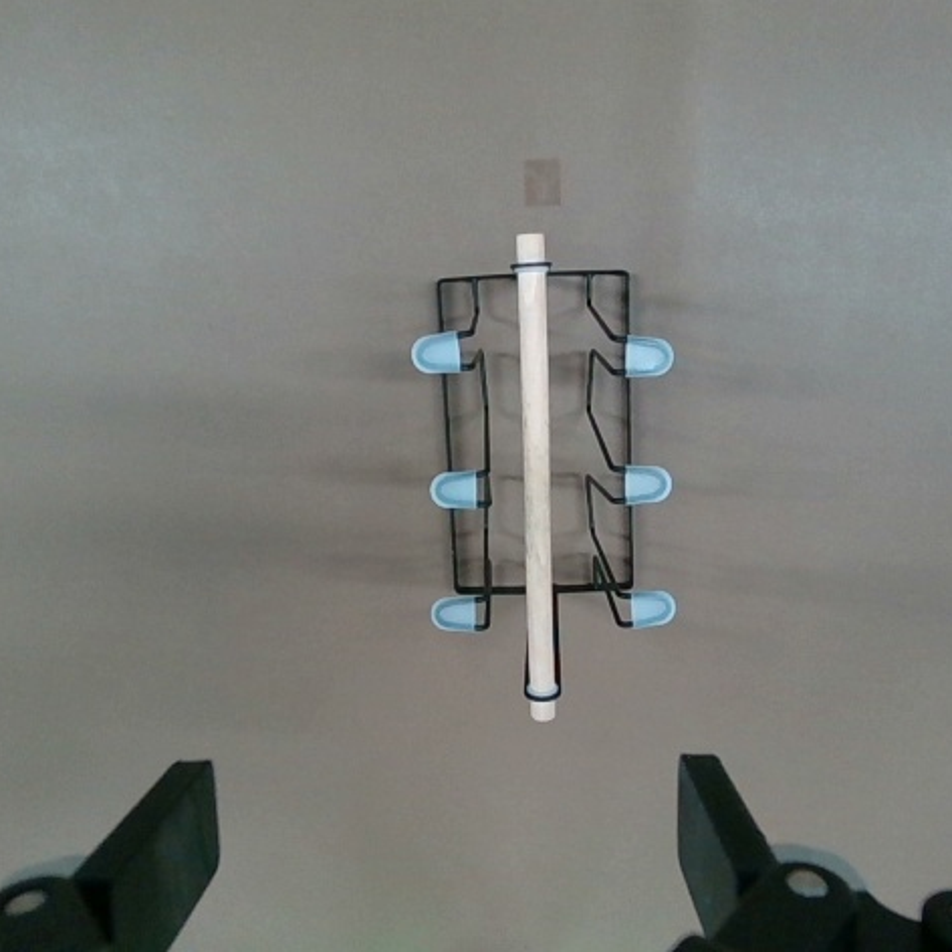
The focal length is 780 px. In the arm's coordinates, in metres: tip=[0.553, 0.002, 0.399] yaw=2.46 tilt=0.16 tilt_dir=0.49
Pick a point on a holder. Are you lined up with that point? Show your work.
Holder: at (535, 468)
Where the gripper would land: (521, 430)
Error right in the image: about 0.013 m
Error up in the image: about 0.012 m (measured in the arm's xy plane; from this camera angle, the point appears below the landing spot)
Image right, in the arm's axes = (cos(yaw), sin(yaw)) = (cos(2.46), sin(2.46)) = (-0.777, 0.630)
Image up, in the arm's axes = (-sin(yaw), cos(yaw)) = (-0.630, -0.777)
Move = error right * image right + error up * image up = 0.013 * (-0.777, 0.630) + 0.012 * (-0.630, -0.777) = (-0.018, -0.001) m
Target = tip + move = (0.553, 0.002) + (-0.018, -0.001) = (0.535, 0.001) m
Length of the move = sqrt((-0.018)^2 + (-0.001)^2) = 0.018 m
Lined up (within 0.02 m)? 0.018 < 0.02, so yes
